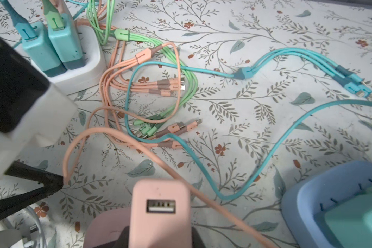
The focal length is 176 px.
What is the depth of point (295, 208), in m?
0.16
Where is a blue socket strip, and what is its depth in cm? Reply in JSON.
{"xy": [304, 201], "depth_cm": 15.7}
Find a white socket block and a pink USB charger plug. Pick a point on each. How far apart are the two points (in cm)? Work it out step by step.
White socket block: pixel (84, 73), depth ≈ 23.8 cm
Pink USB charger plug: pixel (159, 201), depth ≈ 7.5 cm
Offset across the image ≈ 14.7 cm
Depth offset = 23.8 - 7.5 = 16.3 cm
Straight-line distance = sqrt(offset across the image^2 + depth offset^2) = sqrt(14.7^2 + 16.3^2) = 21.9 cm
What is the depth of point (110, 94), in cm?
25.7
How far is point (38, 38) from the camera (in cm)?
19.8
